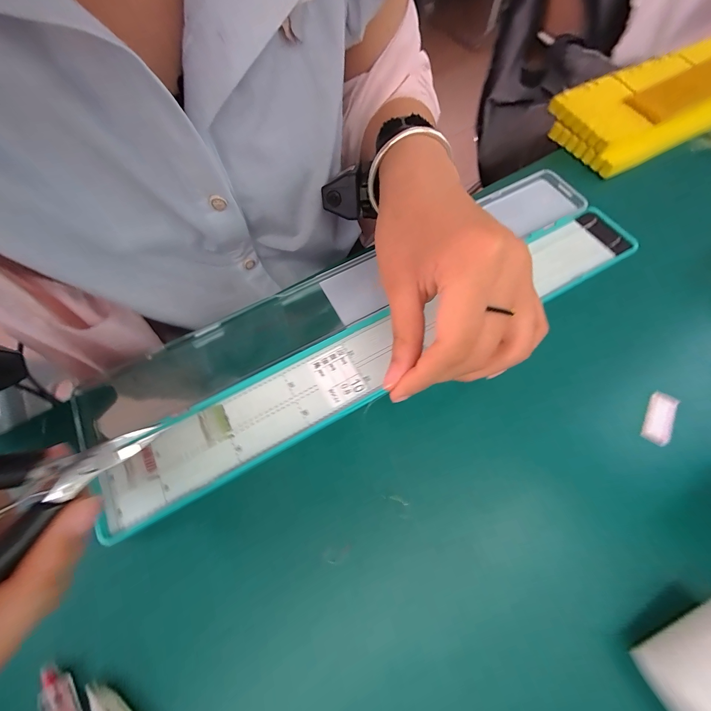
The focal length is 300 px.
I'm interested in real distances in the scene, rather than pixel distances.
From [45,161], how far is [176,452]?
181 millimetres

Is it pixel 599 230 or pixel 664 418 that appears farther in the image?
pixel 599 230

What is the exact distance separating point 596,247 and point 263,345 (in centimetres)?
37.6

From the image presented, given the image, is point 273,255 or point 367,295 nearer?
point 367,295

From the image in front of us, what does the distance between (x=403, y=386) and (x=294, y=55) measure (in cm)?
21.7

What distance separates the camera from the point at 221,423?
0.21m

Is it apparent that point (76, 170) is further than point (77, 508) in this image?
Yes

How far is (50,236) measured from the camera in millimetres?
175

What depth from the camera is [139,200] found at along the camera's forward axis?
0.615ft

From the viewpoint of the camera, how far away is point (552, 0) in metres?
0.58

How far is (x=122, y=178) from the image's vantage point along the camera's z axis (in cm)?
17.4

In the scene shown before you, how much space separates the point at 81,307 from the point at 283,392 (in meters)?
0.17

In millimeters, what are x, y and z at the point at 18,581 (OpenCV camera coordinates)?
(-113, 76, 100)

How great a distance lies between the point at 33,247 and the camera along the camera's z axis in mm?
174

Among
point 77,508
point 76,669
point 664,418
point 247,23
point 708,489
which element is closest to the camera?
point 77,508

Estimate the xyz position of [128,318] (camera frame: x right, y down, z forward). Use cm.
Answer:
(-18.9, -3.1, 24.9)

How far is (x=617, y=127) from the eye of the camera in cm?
28.8

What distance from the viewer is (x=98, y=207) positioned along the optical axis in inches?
7.06

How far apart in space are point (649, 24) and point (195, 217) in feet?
2.81

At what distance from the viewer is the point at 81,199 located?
0.17m

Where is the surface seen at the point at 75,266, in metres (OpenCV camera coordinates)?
(-0.180, -0.057, 0.192)

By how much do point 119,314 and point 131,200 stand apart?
101mm

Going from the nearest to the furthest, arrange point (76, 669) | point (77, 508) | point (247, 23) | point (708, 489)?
point (77, 508) < point (247, 23) < point (76, 669) < point (708, 489)
